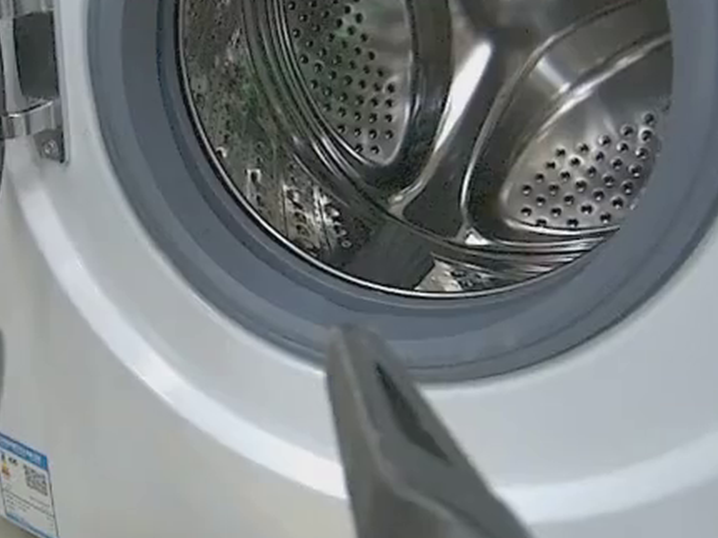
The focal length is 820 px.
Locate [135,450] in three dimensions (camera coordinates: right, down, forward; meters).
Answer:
(-0.165, 0.137, 0.591)

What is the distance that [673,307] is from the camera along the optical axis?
418 mm

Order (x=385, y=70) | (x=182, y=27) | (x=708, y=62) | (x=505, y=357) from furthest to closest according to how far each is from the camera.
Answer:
1. (x=385, y=70)
2. (x=182, y=27)
3. (x=505, y=357)
4. (x=708, y=62)

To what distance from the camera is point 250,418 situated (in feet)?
1.81

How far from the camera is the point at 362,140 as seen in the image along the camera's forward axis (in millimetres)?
865

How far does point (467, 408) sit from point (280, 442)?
13.2 centimetres

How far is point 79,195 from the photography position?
0.53 m

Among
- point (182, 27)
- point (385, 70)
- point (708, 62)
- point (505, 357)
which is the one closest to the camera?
point (708, 62)

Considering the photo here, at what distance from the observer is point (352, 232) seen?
2.764 ft

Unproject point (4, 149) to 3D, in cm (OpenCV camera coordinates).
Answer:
(-22.0, -7.7, 48.1)

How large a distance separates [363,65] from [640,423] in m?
0.50

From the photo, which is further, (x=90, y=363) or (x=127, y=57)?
(x=90, y=363)

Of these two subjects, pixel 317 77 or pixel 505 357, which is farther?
pixel 317 77

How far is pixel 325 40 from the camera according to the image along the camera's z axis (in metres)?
0.85

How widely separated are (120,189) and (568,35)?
1.421ft

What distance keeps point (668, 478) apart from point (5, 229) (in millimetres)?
436

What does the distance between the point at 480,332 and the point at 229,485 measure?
216mm

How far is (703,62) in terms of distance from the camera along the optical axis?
36.7 cm

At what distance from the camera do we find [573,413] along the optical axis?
0.46 m

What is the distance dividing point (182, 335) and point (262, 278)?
71 millimetres

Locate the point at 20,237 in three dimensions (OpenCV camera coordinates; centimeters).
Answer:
(-23.9, -2.4, 54.9)

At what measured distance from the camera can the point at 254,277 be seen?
0.53 metres
